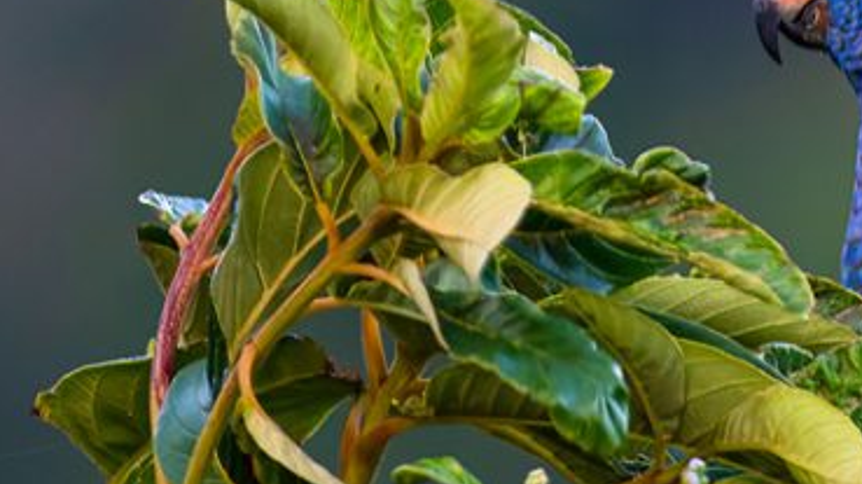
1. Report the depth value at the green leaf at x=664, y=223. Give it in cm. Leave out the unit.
75.3
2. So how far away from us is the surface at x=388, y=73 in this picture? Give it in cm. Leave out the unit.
74.5
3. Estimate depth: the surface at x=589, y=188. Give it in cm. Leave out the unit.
74.6
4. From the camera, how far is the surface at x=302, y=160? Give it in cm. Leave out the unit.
74.1
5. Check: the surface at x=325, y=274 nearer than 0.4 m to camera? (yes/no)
no
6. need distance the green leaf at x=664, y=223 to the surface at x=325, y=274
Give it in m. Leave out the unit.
0.075
